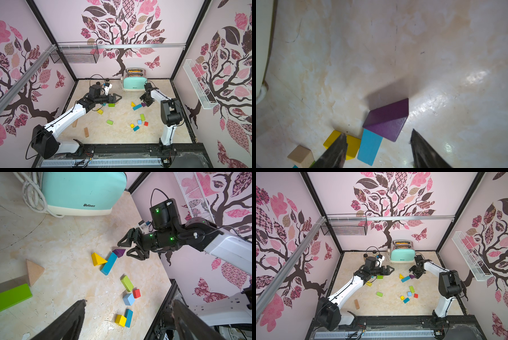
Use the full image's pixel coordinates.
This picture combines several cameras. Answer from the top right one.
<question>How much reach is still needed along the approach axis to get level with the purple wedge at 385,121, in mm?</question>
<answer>16mm</answer>
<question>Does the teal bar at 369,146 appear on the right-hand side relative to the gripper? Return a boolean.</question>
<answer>false</answer>
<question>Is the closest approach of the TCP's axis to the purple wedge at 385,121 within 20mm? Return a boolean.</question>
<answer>true</answer>
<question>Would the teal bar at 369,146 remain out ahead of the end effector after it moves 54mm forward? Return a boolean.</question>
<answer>false</answer>
